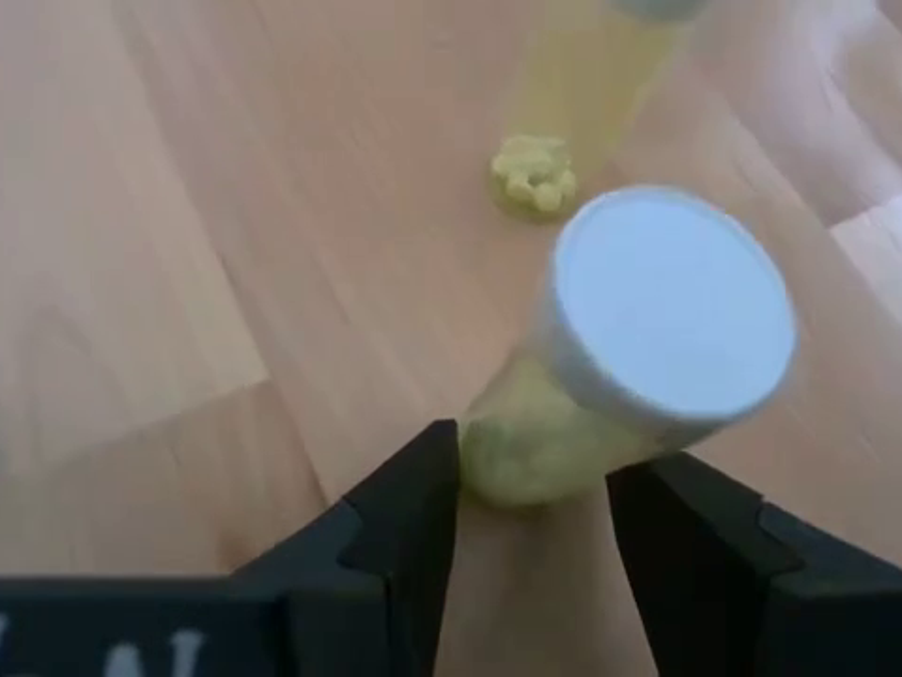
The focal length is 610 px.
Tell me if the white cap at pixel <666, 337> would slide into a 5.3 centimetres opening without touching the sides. Yes.
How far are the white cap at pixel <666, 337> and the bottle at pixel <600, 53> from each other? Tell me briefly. I get 6.5 centimetres.
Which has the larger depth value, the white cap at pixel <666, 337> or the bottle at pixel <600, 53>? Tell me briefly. I think the bottle.
